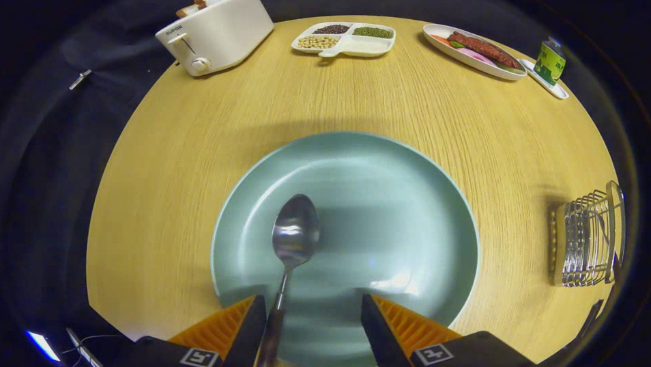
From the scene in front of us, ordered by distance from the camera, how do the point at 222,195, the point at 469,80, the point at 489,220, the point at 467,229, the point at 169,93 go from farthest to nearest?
the point at 169,93 > the point at 469,80 > the point at 222,195 > the point at 489,220 > the point at 467,229

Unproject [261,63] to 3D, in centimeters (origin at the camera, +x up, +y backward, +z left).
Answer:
(23.5, -31.2, 10.1)

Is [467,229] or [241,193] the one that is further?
[241,193]

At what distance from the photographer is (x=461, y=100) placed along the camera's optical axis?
222 mm

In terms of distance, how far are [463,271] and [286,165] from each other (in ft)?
0.569

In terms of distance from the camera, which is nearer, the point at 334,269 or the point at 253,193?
the point at 334,269

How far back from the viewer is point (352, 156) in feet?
0.630

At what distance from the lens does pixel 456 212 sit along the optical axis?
5.91 inches

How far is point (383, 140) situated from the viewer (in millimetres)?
176

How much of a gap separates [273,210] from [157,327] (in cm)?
21.6

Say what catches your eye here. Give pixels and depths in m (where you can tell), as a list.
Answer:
- metal spoon [293, 232]: 0.160 m
- green can [550, 63]
- pale green plate [389, 191]: 0.178 m
- wire cutlery holder [587, 238]
- white toaster [215, 33]

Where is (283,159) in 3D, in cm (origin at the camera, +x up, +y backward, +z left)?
(2.4, -18.9, 3.6)

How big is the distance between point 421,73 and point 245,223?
0.984ft

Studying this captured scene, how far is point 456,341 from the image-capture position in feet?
0.191

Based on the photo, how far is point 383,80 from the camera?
0.815ft

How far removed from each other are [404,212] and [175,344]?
17.9 cm

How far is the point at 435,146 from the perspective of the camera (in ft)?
0.653

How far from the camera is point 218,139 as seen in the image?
0.797 feet
